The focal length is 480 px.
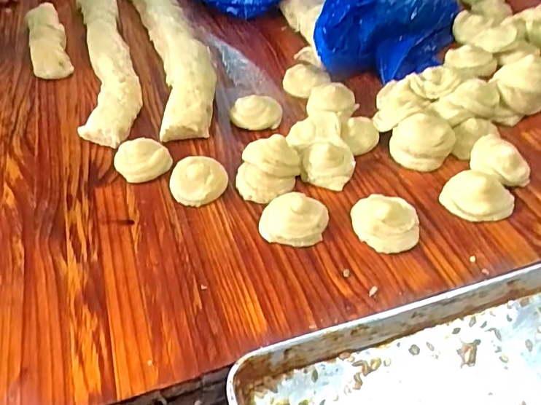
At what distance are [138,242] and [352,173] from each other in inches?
12.22

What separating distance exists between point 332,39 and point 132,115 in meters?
0.379

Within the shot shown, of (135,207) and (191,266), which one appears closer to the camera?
(191,266)

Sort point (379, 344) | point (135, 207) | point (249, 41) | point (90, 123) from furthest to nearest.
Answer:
1. point (249, 41)
2. point (90, 123)
3. point (135, 207)
4. point (379, 344)

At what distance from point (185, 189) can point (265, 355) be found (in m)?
0.262

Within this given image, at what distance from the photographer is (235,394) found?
1.588ft

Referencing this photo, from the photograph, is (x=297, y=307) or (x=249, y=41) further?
(x=249, y=41)

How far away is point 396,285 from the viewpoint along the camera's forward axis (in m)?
0.559

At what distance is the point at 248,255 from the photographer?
0.600 m

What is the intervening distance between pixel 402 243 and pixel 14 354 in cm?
46.4

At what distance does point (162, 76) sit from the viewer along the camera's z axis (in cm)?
91.0

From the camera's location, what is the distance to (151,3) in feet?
3.684

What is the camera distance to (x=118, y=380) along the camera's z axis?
0.497 meters

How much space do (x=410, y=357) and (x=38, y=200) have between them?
53.6cm

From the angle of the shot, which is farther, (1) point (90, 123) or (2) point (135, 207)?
(1) point (90, 123)

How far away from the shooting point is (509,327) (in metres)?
0.552

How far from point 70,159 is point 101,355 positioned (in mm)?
353

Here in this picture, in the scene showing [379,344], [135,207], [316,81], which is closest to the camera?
[379,344]

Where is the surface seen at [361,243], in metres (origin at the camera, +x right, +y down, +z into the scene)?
(0.115, 0.052, 0.606)

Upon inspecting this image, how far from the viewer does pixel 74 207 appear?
67.6 cm

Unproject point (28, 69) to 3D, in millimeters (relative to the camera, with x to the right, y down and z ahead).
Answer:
(-461, -254, 912)

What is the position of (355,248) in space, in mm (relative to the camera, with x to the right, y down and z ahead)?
(107, 58, 600)

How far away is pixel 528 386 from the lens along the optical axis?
0.510 m
